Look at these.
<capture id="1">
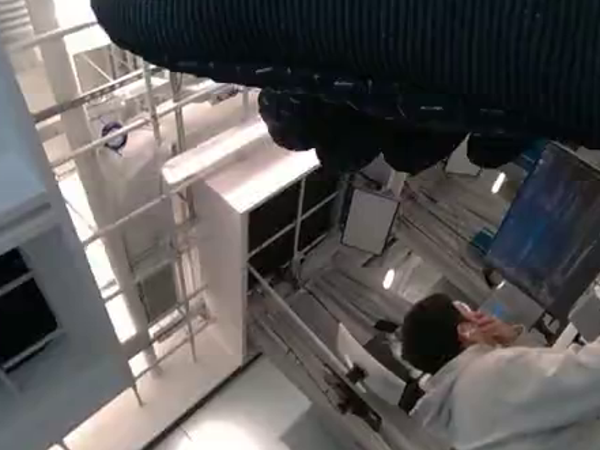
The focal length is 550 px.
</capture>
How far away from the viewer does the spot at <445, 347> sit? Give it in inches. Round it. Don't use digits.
Fifty-one inches

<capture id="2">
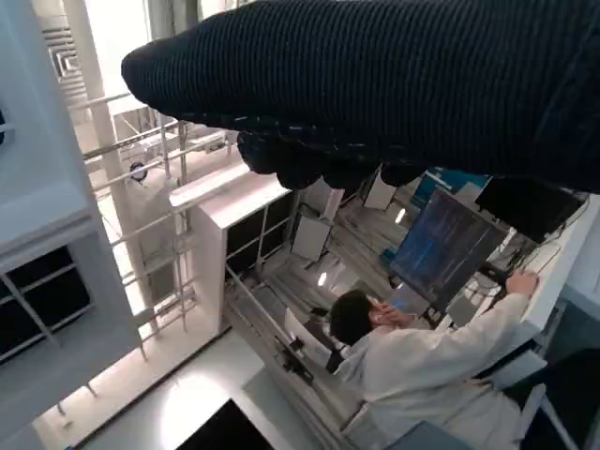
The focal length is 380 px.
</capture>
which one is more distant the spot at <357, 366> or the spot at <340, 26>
The spot at <357, 366>

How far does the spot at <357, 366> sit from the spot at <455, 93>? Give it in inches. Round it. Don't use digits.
Forty-nine inches

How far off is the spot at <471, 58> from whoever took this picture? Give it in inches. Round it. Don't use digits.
Two inches

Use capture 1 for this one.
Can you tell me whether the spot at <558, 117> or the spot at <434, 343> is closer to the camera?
The spot at <558, 117>

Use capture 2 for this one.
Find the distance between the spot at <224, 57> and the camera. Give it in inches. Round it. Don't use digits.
Three inches

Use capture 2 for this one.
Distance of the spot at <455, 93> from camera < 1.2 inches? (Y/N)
N

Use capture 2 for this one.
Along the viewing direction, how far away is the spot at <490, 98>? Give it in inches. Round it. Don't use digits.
Two inches

